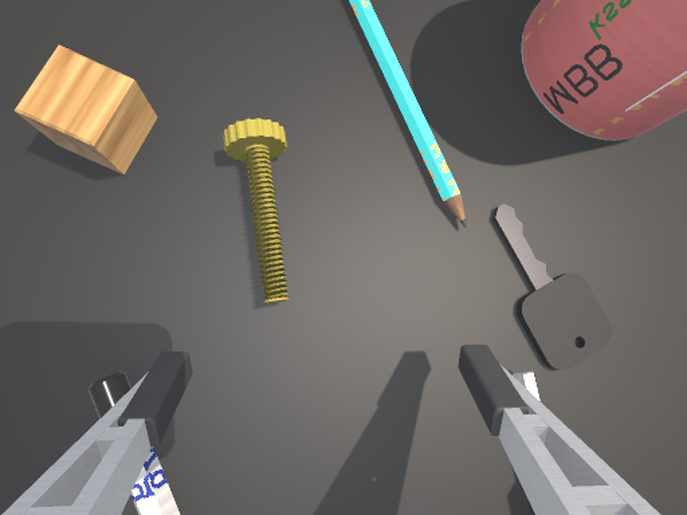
which is deeper the key at (553, 303) or the block at (89, 109)
Answer in a sentence.

As for the key at (553, 303) and the block at (89, 109), the farther away is the key.

which is deeper the bolt at (256, 153) or the spot at pixel (552, 165)
Answer in a sentence.

As for the bolt at (256, 153) and the spot at pixel (552, 165), the farther away is the spot at pixel (552, 165).

which is deeper the spot at pixel (574, 148) or the spot at pixel (185, 393)
Answer in a sentence.

As for the spot at pixel (574, 148) and the spot at pixel (185, 393), the farther away is the spot at pixel (574, 148).

Tell me the distance from the viewpoint to the pencil at (409, 107). Answer in a sentence.

The camera depth at the pencil at (409, 107) is 140 millimetres.

Range to the spot at pixel (560, 360)? Answer in a sentence.

The spot at pixel (560, 360) lies at roughly 136 millimetres from the camera.

Are the camera and the spot at pixel (303, 8) separated by more than 90 millimetres? (yes/no)

yes

